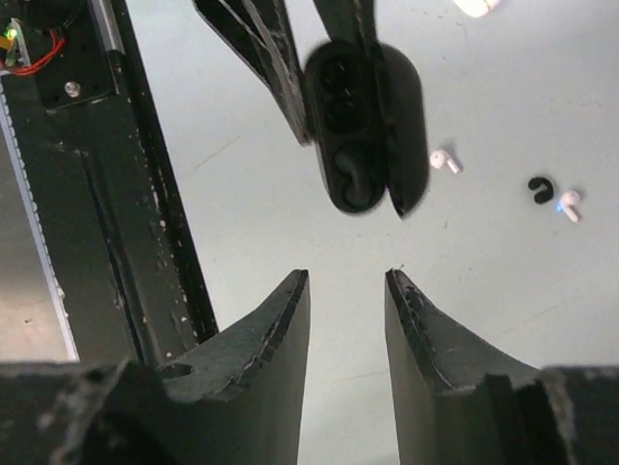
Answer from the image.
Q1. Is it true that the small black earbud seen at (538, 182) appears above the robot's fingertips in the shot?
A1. yes

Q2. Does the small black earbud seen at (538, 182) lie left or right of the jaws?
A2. right

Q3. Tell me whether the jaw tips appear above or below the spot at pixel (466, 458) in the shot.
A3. above

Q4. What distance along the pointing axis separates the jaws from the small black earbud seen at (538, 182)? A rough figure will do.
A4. 10 in

